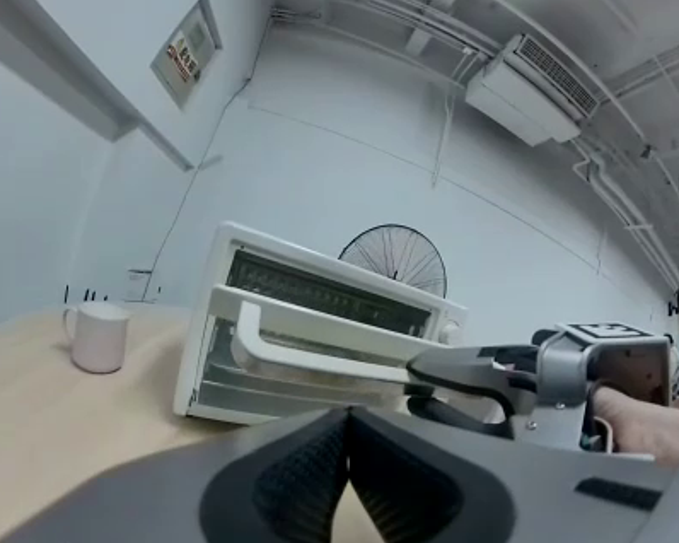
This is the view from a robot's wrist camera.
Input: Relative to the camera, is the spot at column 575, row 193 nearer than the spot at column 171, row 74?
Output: Nope
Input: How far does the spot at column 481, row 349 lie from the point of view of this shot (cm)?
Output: 17.8 cm
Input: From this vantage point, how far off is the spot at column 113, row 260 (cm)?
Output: 114.6 cm
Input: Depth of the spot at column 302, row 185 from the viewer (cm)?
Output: 179.3 cm
